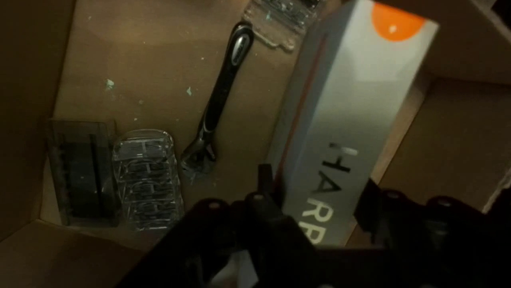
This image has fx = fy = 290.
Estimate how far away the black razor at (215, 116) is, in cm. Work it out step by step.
Physical size ≈ 12.6 cm
Edge pixels: (191, 177), (252, 25)
Size in the image = √((252 − 191)² + (177 − 25)²) = 164 px
Distance from the camera = focal length × physical size / size in the image = 290 × 12.6 / 164 = 22.3 cm
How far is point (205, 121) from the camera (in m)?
0.231
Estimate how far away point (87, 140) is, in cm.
22.5
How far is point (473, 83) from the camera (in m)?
0.194
